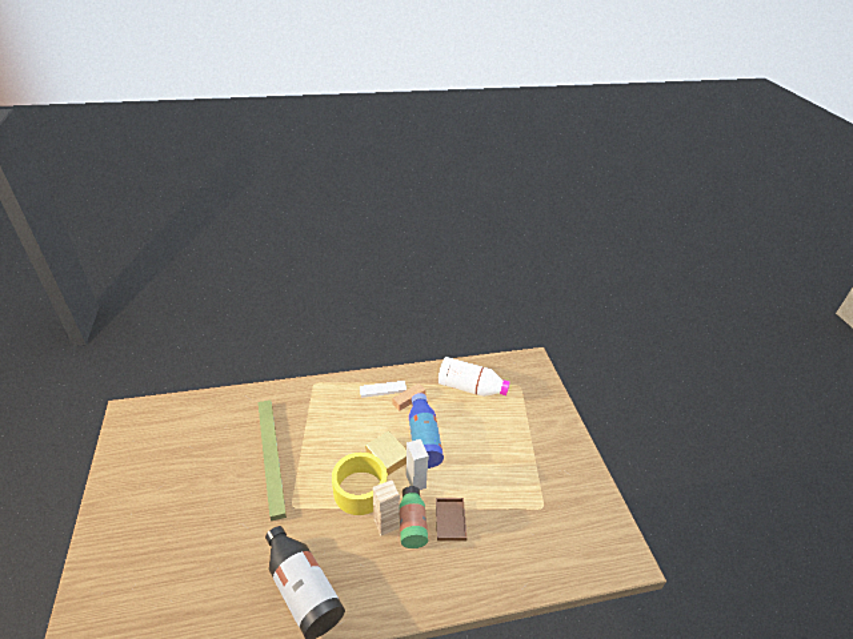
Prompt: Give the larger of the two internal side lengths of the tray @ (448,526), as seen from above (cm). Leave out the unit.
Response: 6.8

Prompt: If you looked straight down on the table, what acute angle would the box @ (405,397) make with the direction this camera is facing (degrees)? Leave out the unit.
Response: 50

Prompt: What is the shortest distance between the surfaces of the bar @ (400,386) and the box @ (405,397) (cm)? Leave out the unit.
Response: 0.9

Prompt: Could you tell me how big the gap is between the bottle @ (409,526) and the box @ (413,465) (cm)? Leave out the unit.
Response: 1.0

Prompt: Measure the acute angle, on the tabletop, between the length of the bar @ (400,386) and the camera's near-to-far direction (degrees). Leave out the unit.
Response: 77

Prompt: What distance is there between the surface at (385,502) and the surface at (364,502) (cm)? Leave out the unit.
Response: 7.5

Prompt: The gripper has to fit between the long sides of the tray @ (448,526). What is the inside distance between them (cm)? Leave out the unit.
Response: 4.3

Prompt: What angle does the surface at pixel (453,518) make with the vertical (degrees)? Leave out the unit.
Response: 90

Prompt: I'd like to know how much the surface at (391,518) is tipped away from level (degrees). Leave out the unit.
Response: 90

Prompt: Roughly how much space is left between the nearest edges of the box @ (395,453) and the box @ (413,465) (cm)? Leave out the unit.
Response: 1.9

